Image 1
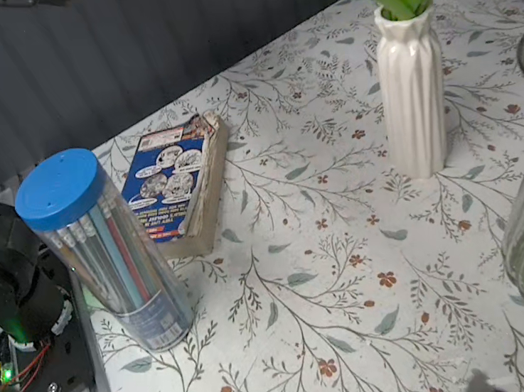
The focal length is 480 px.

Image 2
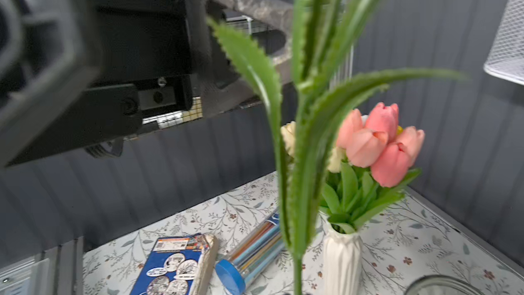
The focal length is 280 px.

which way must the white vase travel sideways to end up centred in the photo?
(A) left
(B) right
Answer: A
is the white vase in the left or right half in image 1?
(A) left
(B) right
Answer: B
